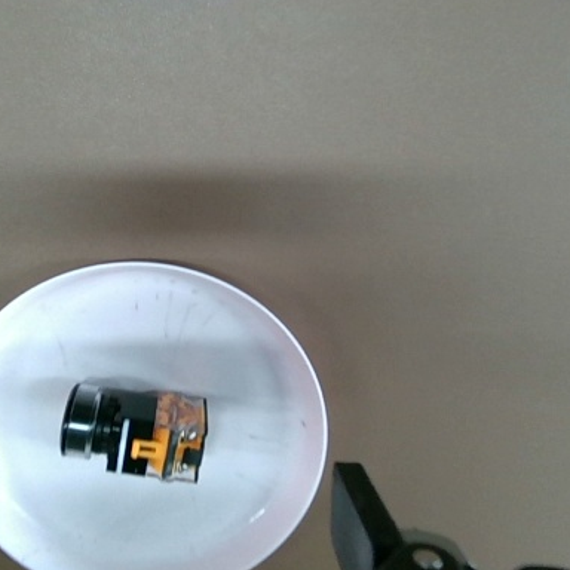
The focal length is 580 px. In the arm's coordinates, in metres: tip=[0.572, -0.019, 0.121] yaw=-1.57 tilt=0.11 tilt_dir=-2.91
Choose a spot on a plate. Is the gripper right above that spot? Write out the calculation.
Plate: pixel (125, 324)
Spot straight below the gripper: (176, 333)
Offset right in the picture ≈ -0.026 m
Offset up in the picture ≈ 0.005 m
Picture right, in the arm's axes = (cos(yaw), sin(yaw)) = (cos(-1.57), sin(-1.57)) = (0.001, -1.000)
Picture up, in the arm's axes = (-sin(yaw), cos(yaw)) = (1.000, 0.001)
Move = offset right * picture right + offset up * picture up = -0.026 * (0.001, -1.000) + 0.005 * (1.000, 0.001) = (0.005, 0.026) m
New position = tip + move = (0.572, -0.019) + (0.005, 0.026) = (0.577, 0.007) m
Length of the move = sqrt(0.005^2 + 0.026^2) = 0.026 m
Lined up (within 0.02 m)? 0.026 >= 0.02, so no
